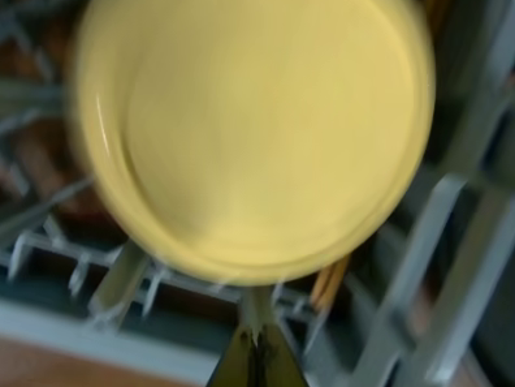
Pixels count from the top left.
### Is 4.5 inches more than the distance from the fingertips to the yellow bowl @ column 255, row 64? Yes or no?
Yes

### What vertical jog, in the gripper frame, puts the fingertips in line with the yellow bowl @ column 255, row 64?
Up by 2.1 inches

